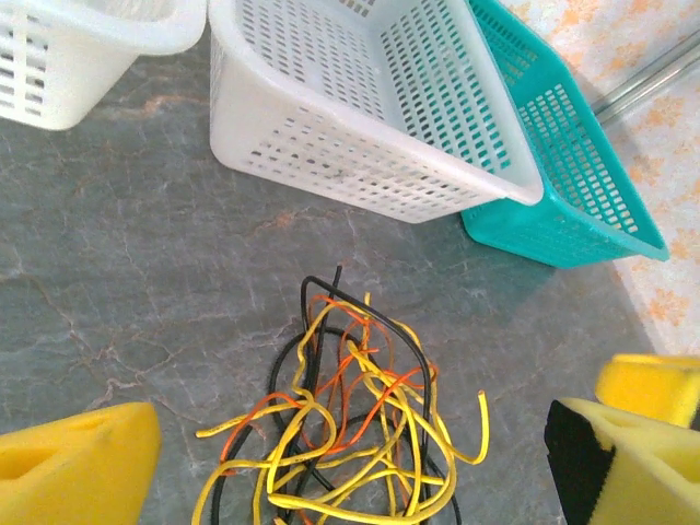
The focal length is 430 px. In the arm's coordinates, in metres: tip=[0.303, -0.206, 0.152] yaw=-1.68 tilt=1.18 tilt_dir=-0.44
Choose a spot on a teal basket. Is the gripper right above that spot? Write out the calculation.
Teal basket: at (588, 219)
Spot straight below the gripper: (159, 491)
Offset right in the picture ≈ 0.266 m
Offset up in the picture ≈ 0.210 m
Picture right, in the arm's axes = (cos(yaw), sin(yaw)) = (cos(-1.68), sin(-1.68)) = (-0.109, -0.994)
Picture up, in the arm's axes = (-sin(yaw), cos(yaw)) = (0.994, -0.109)
Move = offset right × picture right + offset up × picture up = 0.266 × (-0.109, -0.994) + 0.210 × (0.994, -0.109) = (0.180, -0.287) m
Goal = tip + move = (0.303, -0.206) + (0.180, -0.287) = (0.483, -0.493) m
Length of the move = √(0.180² + (-0.287)²) = 0.339 m
Lined up (within 0.02 m)? 0.339 ≥ 0.02, so no
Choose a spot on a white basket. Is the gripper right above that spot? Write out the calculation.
White basket: at (373, 104)
Spot straight below the gripper: (159, 491)
Offset right in the picture ≈ 0.119 m
Offset up in the picture ≈ 0.356 m
Picture right, in the arm's axes = (cos(yaw), sin(yaw)) = (cos(-1.68), sin(-1.68)) = (-0.109, -0.994)
Picture up, in the arm's axes = (-sin(yaw), cos(yaw)) = (0.994, -0.109)
Move = offset right × picture right + offset up × picture up = 0.119 × (-0.109, -0.994) + 0.356 × (0.994, -0.109) = (0.341, -0.157) m
Goal = tip + move = (0.303, -0.206) + (0.341, -0.157) = (0.644, -0.363) m
Length of the move = √(0.341² + (-0.157)²) = 0.375 m
Lined up (within 0.02 m)? 0.375 ≥ 0.02, so no
